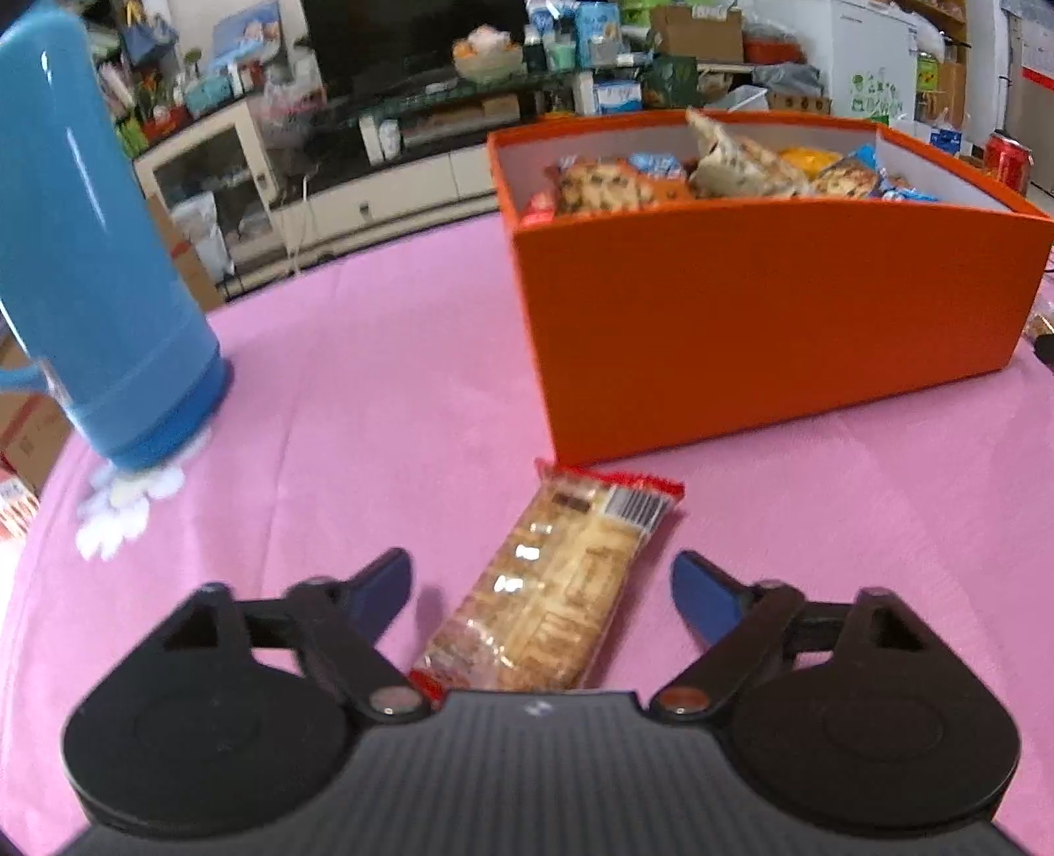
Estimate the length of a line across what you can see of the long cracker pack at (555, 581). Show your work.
Actual size ~ 4.1 cm
Edge pixels: (499, 548), (614, 615)
Apparent size = sqrt((614 - 499)**2 + (615 - 548)**2) = 133 px
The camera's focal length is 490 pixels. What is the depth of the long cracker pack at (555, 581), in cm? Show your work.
Depth = focal length * actual size / apparent size = 490 * 4.1 / 133 = 15.1 cm
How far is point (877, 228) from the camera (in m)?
0.132
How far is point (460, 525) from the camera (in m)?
0.192
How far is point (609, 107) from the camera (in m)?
1.251
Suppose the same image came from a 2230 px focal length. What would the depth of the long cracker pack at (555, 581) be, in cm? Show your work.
Depth = focal length * actual size / apparent size = 2230 * 4.1 / 133 = 68.7 cm
